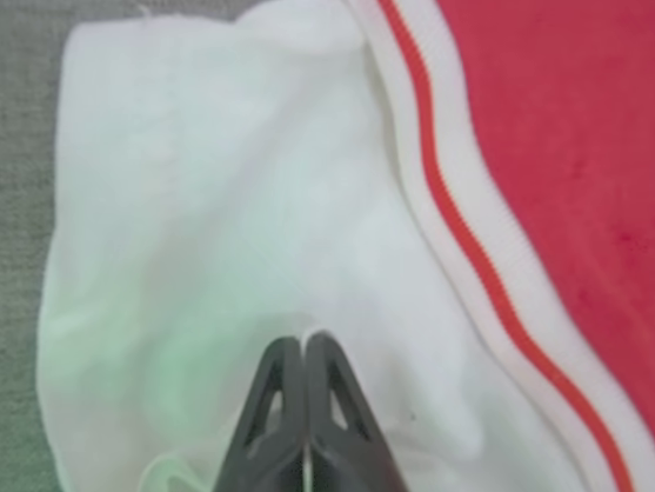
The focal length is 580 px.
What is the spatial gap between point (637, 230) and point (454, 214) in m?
0.04

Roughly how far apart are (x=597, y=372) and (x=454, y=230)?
0.131ft

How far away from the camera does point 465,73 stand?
12.7cm

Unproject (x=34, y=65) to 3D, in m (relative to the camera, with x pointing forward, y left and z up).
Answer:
(0.123, 0.063, 0.039)

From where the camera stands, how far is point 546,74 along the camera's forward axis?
0.13m

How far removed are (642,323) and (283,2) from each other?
10.3 centimetres

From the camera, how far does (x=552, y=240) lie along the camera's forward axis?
0.13 metres

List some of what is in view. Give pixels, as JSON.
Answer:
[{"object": "white sleeve", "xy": [215, 213]}]

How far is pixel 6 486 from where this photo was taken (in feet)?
0.37

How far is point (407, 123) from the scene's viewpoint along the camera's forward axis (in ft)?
0.39

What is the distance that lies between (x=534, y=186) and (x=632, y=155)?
2.2 centimetres

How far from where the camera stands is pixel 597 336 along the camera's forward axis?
12.0cm

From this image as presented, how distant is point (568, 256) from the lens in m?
0.13

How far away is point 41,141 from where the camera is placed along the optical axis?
0.12 meters

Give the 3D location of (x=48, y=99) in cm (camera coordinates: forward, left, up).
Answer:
(12.2, 5.9, 3.1)
